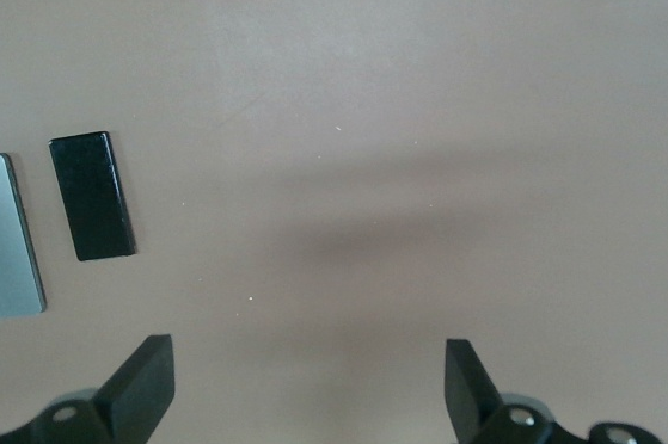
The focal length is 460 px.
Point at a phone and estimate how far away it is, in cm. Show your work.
Position in the image: (83, 158)
Edges: (77, 135), (108, 257)
Span in pixels = sqrt((108 - 77)**2 + (257 - 135)**2) = 126 px
Physical span ~ 15.7 cm
Depth = focal length * physical span / span in pixels = 460 * 15.7 / 126 = 57.3 cm
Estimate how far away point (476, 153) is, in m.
0.561
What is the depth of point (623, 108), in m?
0.549
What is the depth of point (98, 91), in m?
0.553
